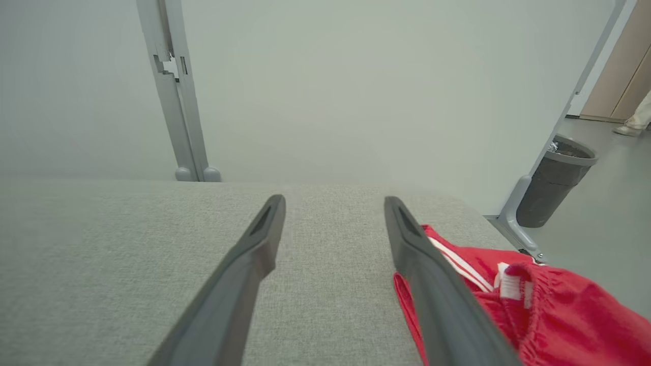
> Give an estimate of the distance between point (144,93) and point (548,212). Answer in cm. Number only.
133.0
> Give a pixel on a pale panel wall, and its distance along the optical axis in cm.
(356,86), 58.0 centimetres
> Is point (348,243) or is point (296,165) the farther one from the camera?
point (296,165)
